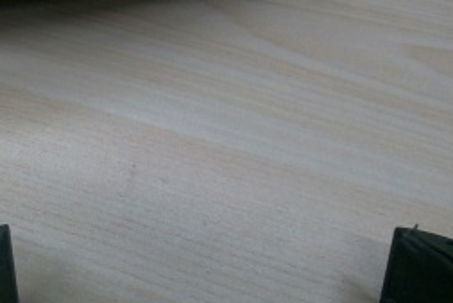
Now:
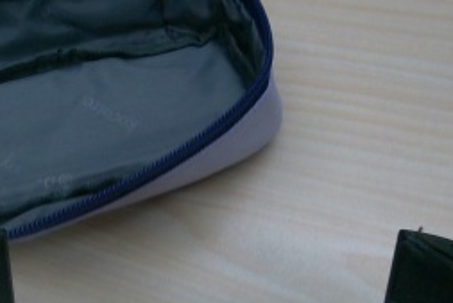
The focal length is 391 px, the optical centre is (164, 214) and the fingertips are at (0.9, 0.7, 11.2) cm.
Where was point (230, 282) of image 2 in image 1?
[282, 62]
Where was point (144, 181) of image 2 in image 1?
out of view
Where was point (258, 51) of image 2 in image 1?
out of view
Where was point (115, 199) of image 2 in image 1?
out of view
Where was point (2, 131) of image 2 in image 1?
out of view
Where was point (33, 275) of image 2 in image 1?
[50, 51]
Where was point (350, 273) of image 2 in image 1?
[416, 62]
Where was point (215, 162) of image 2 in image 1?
out of view
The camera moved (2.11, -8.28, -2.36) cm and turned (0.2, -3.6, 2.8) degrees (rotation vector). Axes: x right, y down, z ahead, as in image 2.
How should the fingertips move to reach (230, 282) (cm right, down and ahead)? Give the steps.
Same point in image 1: (282, 62)
Lens distortion: small
Without the rotation = (282, 62) rotated by (-0.2, 3.6, -2.8) degrees = (301, 54)
Parallax in y = 54 − 282 = -228 px
Pixels from centre = 54 − 214 = -160 px
Depth = (focal length × move down − pixels from centre × move ahead) / parallax = (391 × (-8.28) − (-160) × (-2.36)) / (-228) = (-3237.48 − 377.6) / (-228) = -3615.08 / (-228) = 15.9 cm
Right of the camera = (x − centre x) × depth / focal length = (230 − 164) × 15.9 / 391 = 2.7 cm
Down from the camera = (y − centre y) × depth / focal length = (282 − 214) × 15.9 / 391 = 2.8 cm
Offset = (right, down, depth) − fingertips = (2.7, 2.8, 15.9) − (0.9, 0.7, 11.2) = (1.8, 2.1, 4.7) cm
Would closing now pinch that exact spot? no
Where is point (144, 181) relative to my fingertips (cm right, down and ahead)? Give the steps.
Same point in image 1: out of view, so can't triangulate
Estimated depth ≈ 14.2 cm
Right of the camera = (x − centre x) × depth / focal length = (144 − 164) × 14.2 / 391 = -0.7 cm
Down from the camera = (y − centre y) × depth / focal length = (181 − 214) × 14.2 / 391 = -1.2 cm
Offset = (right, down, depth) − fingertips = (-0.7, -1.2, 14.2) − (0.9, 0.7, 11.2) = (-1.6, -1.9, 3.0) cm
Would closing now pinch that exact spot? no
